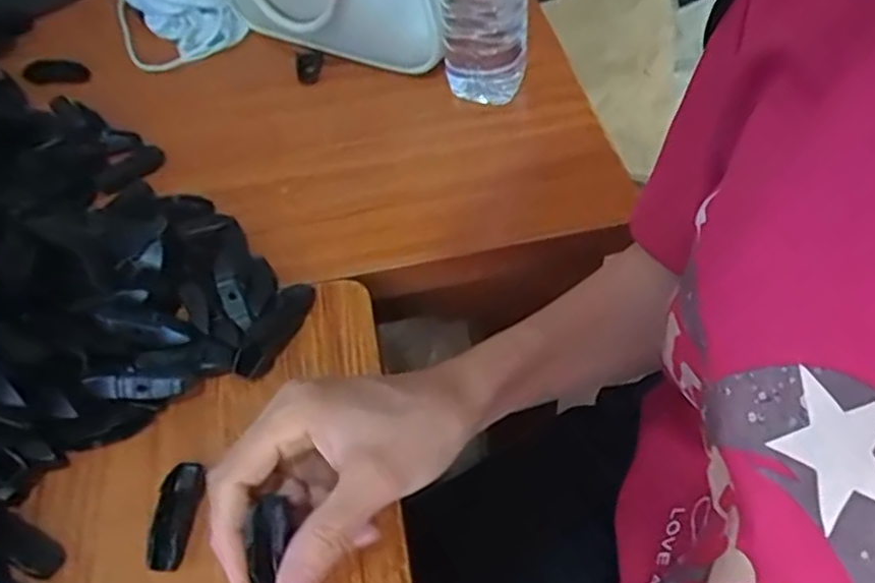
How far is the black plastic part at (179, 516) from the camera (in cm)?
33.6
